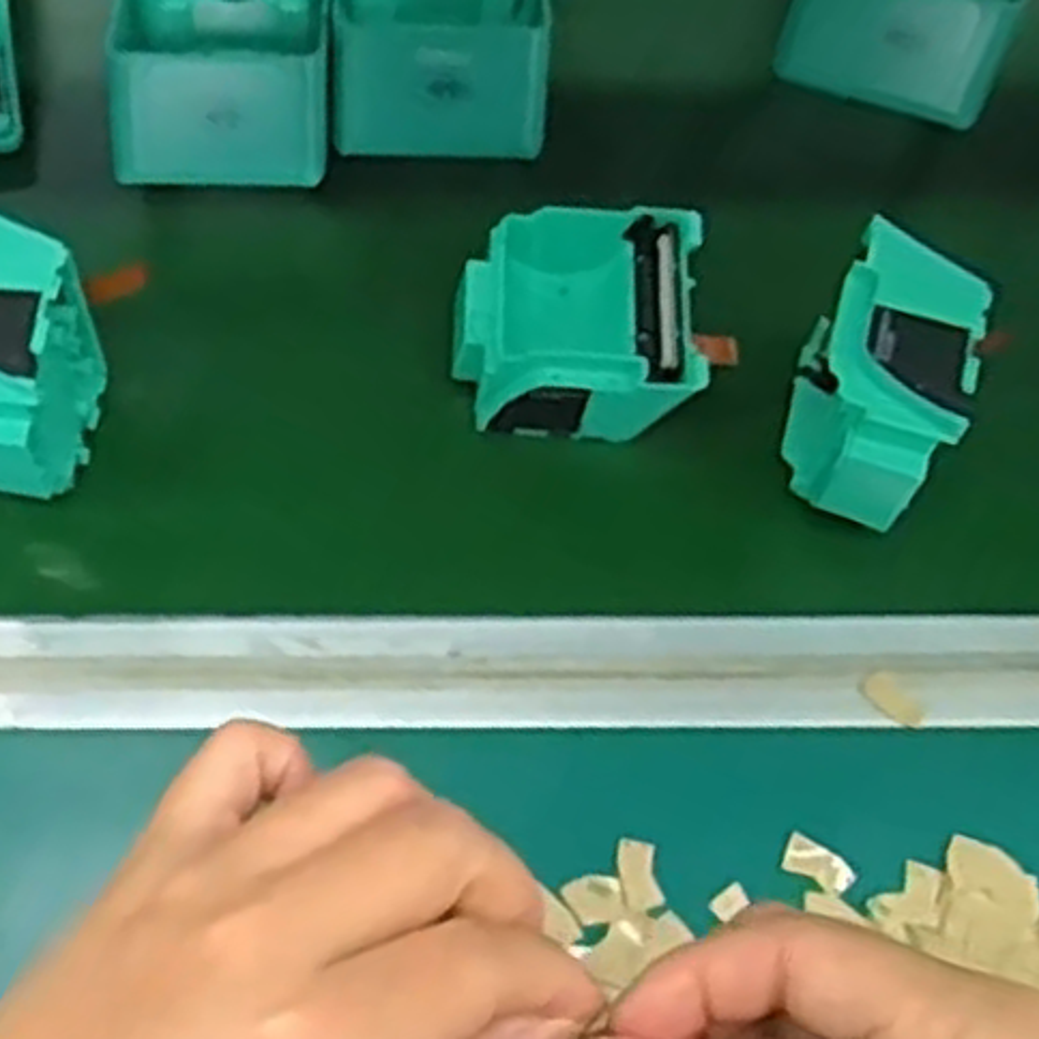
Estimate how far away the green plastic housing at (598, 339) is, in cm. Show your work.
Endpoints: (451, 363), (711, 365)
True size ≈ 9.2 cm
Size in the image = sqrt((711 - 451)^2 + (365 - 363)^2) = 260 px
Focal length ≈ 1380 px
Distance = focal length * true size / size in the image = 1380 * 9.2 / 260 = 48.8 cm
